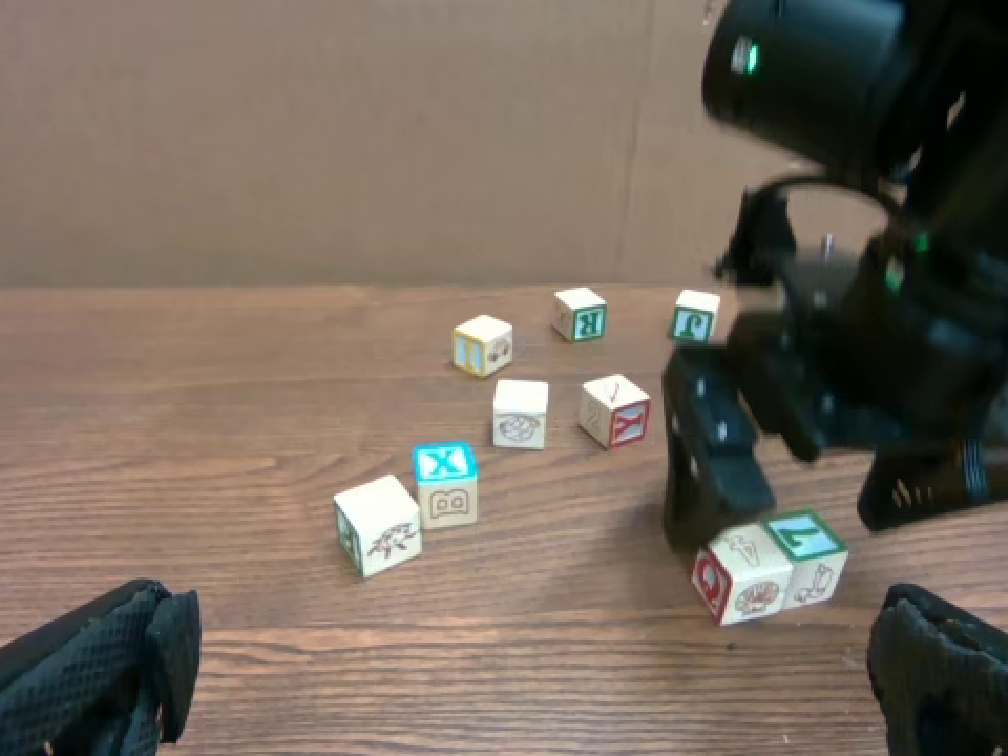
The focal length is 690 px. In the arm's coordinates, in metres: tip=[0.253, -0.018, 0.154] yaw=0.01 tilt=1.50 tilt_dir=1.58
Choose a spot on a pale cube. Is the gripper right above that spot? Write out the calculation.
Pale cube: pixel (744, 568)
Going straight down, the gripper lands: below the image
Gap right in the image: about 0.105 m
Gap up in the image: about 0.144 m
Image right, in the arm's axes = (cos(yaw), sin(yaw)) = (cos(0.01), sin(0.01)) = (1.000, 0.010)
Image up, in the arm's axes = (-sin(yaw), cos(yaw)) = (-0.010, 1.000)
Move = gap right * image right + gap up * image up = 0.105 * (1.000, 0.010) + 0.144 * (-0.010, 1.000) = (0.104, 0.145) m
Target = tip + move = (0.253, -0.018) + (0.104, 0.145) = (0.357, 0.127) m
Length of the move = sqrt(0.104^2 + 0.145^2) = 0.178 m
Lined up (within 0.02 m)? 0.178 >= 0.02, so no
